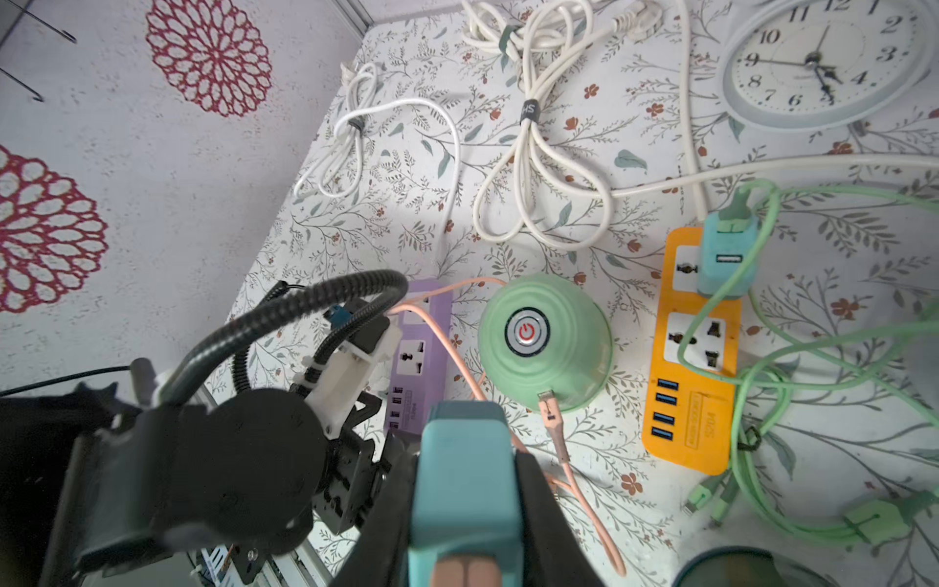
**If something were placed exactly halfway between the orange power strip at <689, 402> and the teal charger block at <467, 506>, would it appear to the left of the orange power strip at <689, 402>?**
Yes

**Suppose the picture is reflected across a vertical line. Would the mint green grinder at <546, 339> then sit to the right or left of the clock at <819, 59>?**
Right

**Suppose I rotate this shot 90° clockwise to make it portrait. Will the clock at <819, 59> sit lower or higher in the frame than the mint green grinder at <546, 339>?**
Lower

**Working up from the photo's lower edge, would the mint green grinder at <546, 339> be met sooner than the teal charger block at <467, 506>?**
No

**To touch the orange power strip at <689, 402> and then the teal charger block at <467, 506>, should the gripper travel to the right or left?**
Left

**Which direction should the teal charger block at <467, 506> be pushed, away from the camera or toward the camera, so it ends up the same distance from the lens as the mint green grinder at <546, 339>?**
Away from the camera

